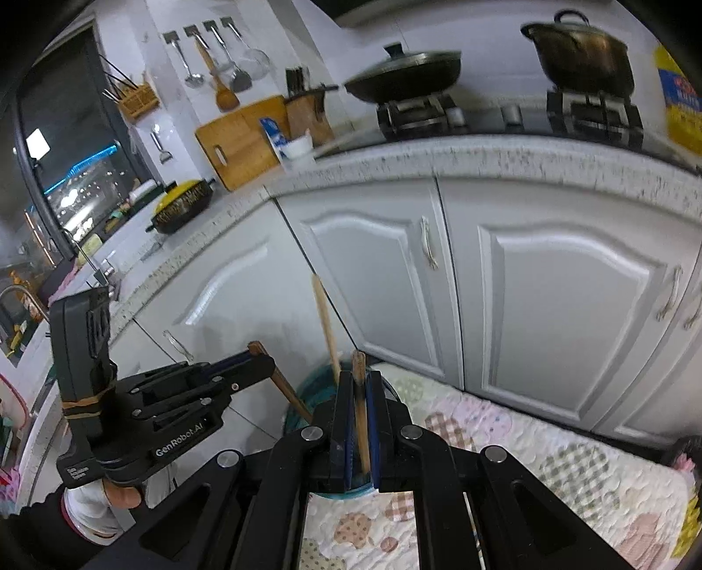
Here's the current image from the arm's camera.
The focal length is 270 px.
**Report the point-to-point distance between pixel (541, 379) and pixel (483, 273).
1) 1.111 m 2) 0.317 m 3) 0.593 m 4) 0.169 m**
2) 0.317 m

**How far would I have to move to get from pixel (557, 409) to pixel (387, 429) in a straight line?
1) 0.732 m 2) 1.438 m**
1) 0.732 m

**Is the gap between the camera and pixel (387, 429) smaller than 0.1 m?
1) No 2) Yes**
2) Yes

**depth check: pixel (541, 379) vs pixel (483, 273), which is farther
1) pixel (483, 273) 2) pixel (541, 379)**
2) pixel (541, 379)

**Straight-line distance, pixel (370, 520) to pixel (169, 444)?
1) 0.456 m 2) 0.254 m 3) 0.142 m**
2) 0.254 m

